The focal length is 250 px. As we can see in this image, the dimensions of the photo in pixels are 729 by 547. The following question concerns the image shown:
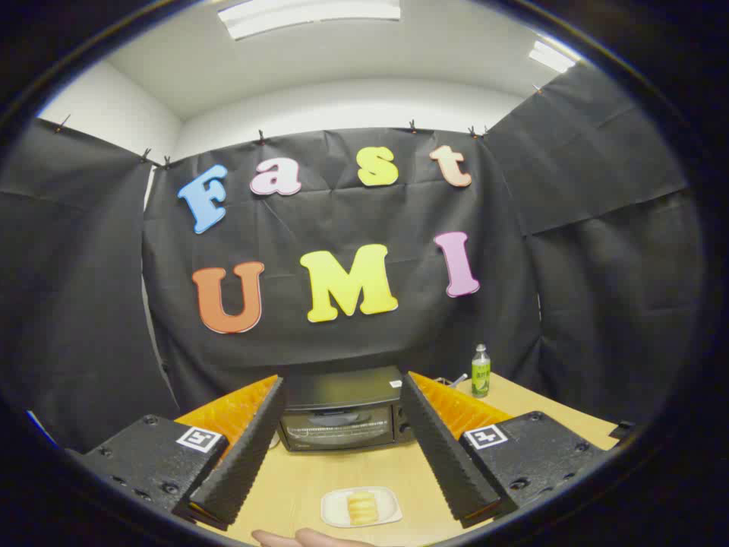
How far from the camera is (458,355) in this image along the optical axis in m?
0.962

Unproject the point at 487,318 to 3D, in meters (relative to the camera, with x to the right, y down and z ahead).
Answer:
(0.565, 0.232, 1.002)

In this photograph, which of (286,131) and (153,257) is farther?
(286,131)

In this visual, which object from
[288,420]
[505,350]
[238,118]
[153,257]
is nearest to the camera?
[288,420]

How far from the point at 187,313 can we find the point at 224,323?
18.6cm

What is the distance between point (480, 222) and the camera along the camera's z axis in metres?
1.059

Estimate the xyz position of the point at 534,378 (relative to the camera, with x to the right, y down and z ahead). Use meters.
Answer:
(0.954, 0.649, 0.970)

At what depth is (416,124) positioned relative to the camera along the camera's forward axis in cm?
119.7

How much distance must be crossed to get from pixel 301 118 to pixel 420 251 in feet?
3.725

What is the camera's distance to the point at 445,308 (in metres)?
0.985

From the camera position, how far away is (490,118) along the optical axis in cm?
130.1

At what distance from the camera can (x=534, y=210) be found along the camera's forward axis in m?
0.992

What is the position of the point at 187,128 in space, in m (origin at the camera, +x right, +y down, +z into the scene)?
(-1.307, -1.297, 1.131)

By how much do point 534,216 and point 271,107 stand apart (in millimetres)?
1773

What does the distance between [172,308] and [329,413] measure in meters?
0.828

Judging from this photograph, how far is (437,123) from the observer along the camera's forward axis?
1.220 m

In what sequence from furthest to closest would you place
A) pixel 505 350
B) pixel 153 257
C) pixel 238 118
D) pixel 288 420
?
pixel 238 118 > pixel 505 350 > pixel 153 257 > pixel 288 420

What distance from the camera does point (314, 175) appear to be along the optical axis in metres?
1.036

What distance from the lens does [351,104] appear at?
1.208 m

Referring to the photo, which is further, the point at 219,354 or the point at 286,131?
the point at 286,131

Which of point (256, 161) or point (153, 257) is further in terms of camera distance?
point (256, 161)

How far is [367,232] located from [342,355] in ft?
1.920

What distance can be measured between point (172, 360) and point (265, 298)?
0.580 m
